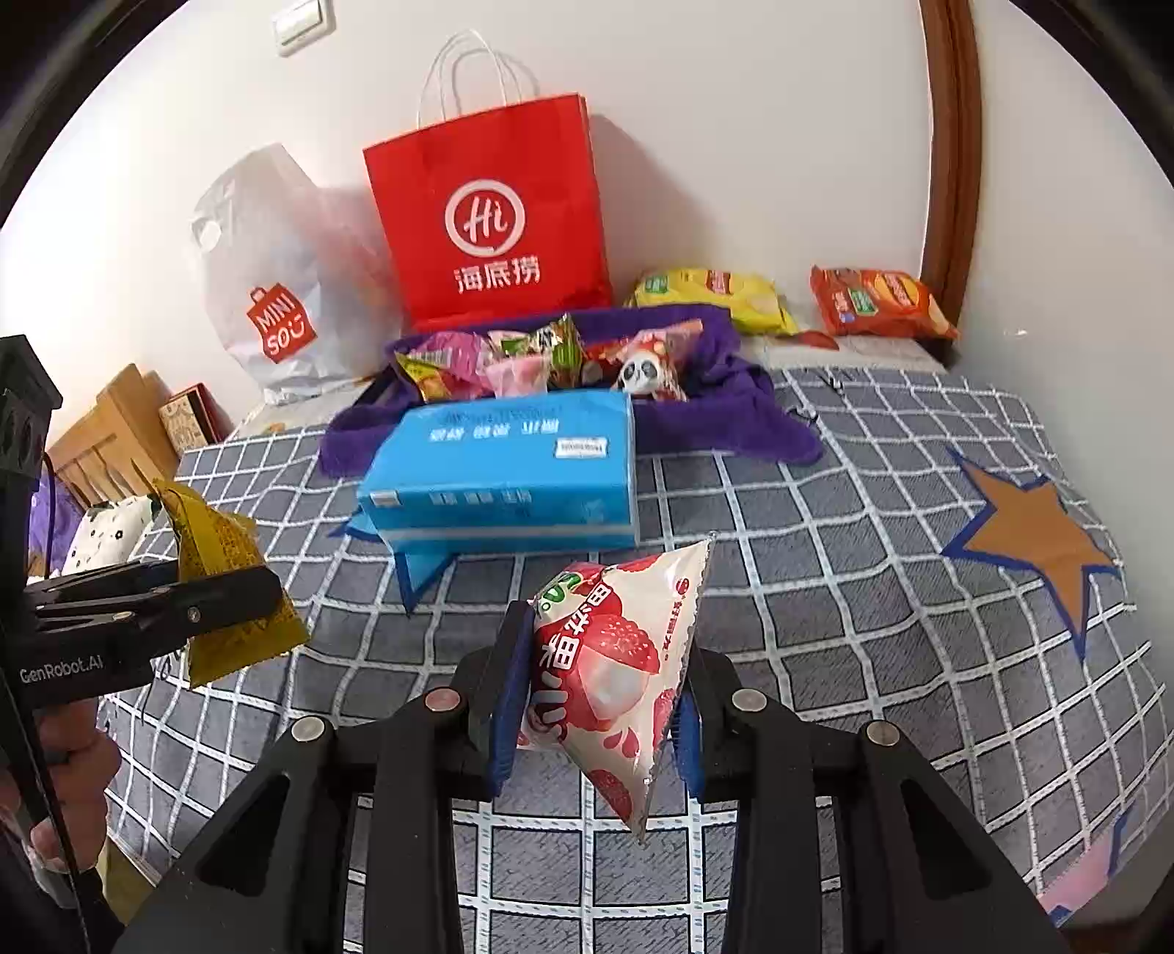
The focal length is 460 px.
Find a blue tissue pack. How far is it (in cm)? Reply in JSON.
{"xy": [503, 475], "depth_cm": 22.6}
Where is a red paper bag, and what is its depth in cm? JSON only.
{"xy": [486, 203], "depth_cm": 37.4}
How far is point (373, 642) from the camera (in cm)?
22.1
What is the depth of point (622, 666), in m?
0.097
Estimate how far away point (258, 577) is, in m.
0.127
